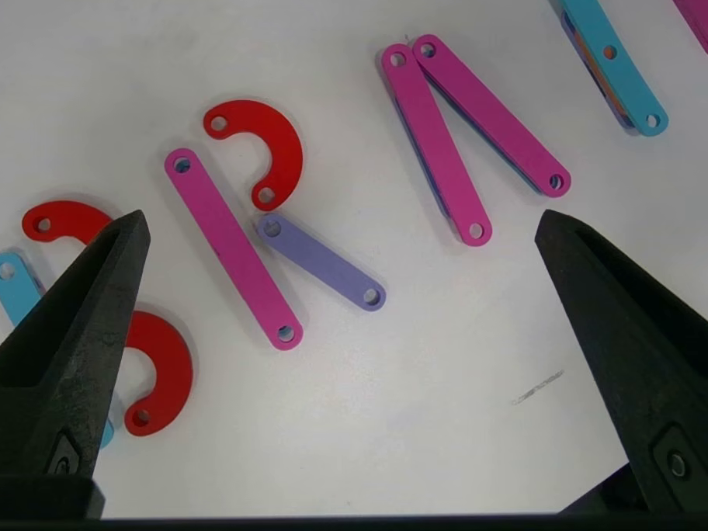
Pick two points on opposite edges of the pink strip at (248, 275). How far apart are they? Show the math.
True size: about 13.1 cm
Edge pixels: (172, 151), (293, 347)
Size in the image = sqrt((293 - 172)^2 + (347 - 151)^2) = 230 px
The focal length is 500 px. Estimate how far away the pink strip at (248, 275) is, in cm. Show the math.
Depth = focal length * true size / size in the image = 500 * 13.1 / 230 = 28.5 cm
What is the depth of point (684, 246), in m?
0.323
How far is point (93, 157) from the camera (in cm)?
28.9
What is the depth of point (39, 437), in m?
0.071
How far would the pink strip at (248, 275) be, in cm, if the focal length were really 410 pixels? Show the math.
Depth = focal length * true size / size in the image = 410 * 13.1 / 230 = 23.4 cm
